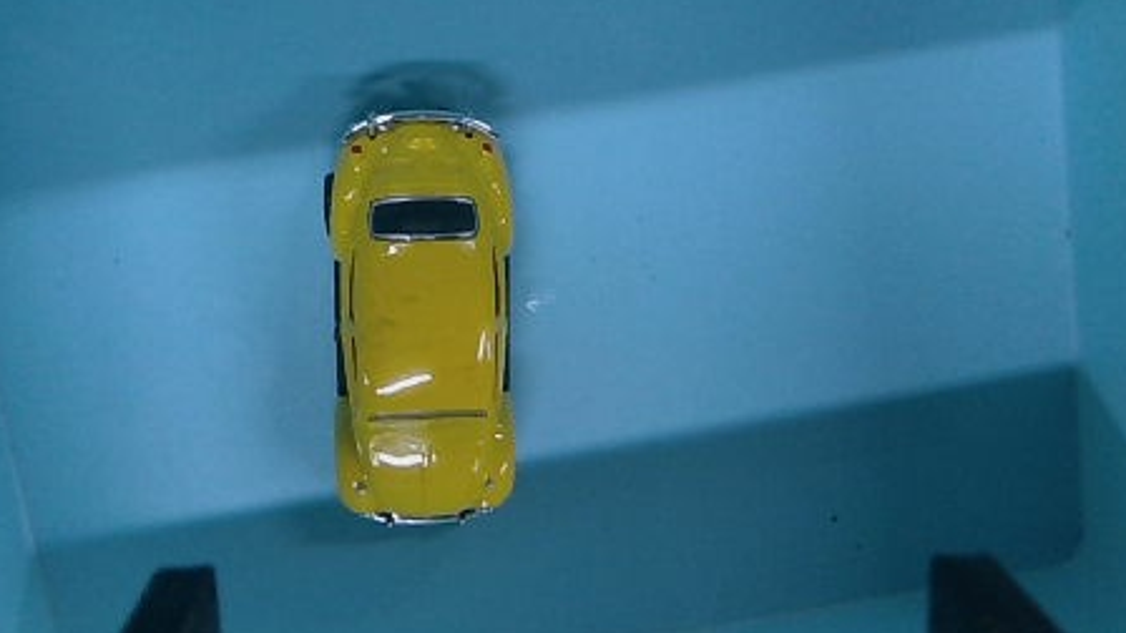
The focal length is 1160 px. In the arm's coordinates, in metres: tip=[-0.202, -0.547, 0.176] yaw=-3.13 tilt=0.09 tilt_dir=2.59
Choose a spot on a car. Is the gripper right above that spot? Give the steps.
Car: pixel (415, 192)
Going straight down, the gripper lands at: (494, 338)
Offset right in the image ≈ -0.019 m
Offset up in the image ≈ 0.036 m
Image right, in the arm's axes = (cos(yaw), sin(yaw)) = (cos(-3.13), sin(-3.13)) = (-1.000, -0.012)
Image up, in the arm's axes = (-sin(yaw), cos(yaw)) = (0.012, -1.000)
Move = offset right × image right + offset up × image up = -0.019 × (-1.000, -0.012) + 0.036 × (0.012, -1.000) = (0.019, -0.036) m
Goal = tip + move = (-0.202, -0.547) + (0.019, -0.036) = (-0.183, -0.583) m
Distance to move = √(0.019² + (-0.036)²) = 0.041 m
Lined up (within 0.02 m)? 0.041 ≥ 0.02, so no
